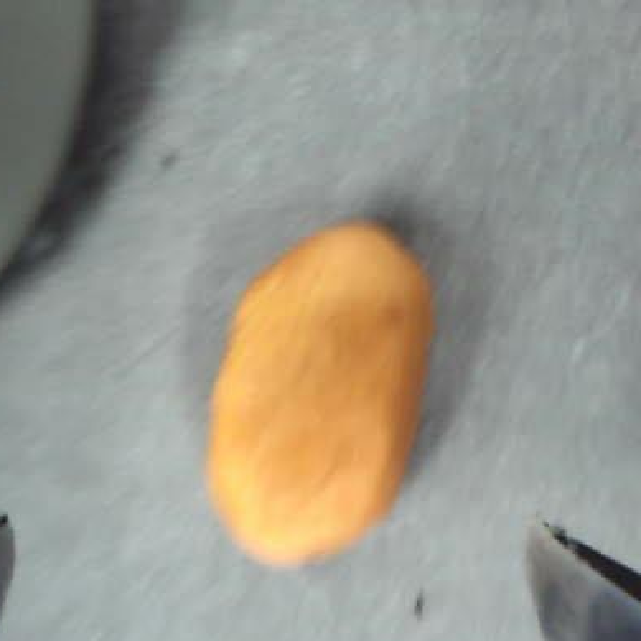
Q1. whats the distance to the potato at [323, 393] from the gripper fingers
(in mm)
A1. It measures 74 mm.

